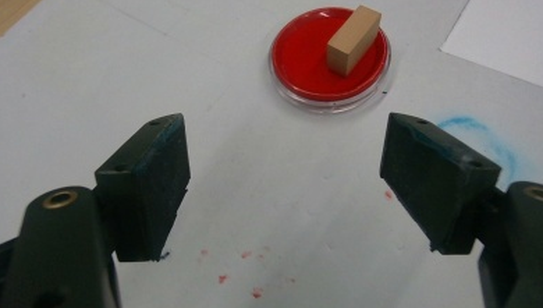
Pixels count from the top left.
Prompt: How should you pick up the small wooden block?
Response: Grip it gently by its opposite long sides and lift straight up so the dish beneath it doesn't tip.

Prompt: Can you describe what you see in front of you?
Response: I'm looking at a white surface with a few red specks and a blue smudge on it. Near the top there is a round red dish with a clear rim and a light wooden block resting on it. My two dark gripper fingers reach in from the left and right.

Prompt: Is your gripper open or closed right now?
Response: My gripper is open, with a wide gap between its two dark fingers.

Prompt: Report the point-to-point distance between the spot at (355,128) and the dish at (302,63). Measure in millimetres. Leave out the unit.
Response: 56

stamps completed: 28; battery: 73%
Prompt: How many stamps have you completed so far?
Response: I have completed 28 stamps.

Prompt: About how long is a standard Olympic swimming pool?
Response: 50 metres

